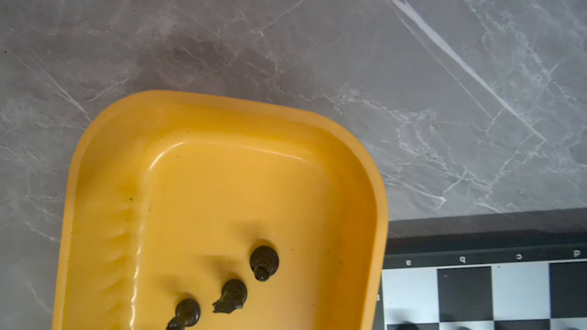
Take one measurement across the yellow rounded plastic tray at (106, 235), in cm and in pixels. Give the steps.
Actual size ≈ 16.3 cm
Edges: (57, 280), (373, 315)
Apparent size = √((373 - 57)² + (315 - 280)²) = 318 px
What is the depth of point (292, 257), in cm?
22.1
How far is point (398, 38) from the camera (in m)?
0.21
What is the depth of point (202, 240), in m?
0.23
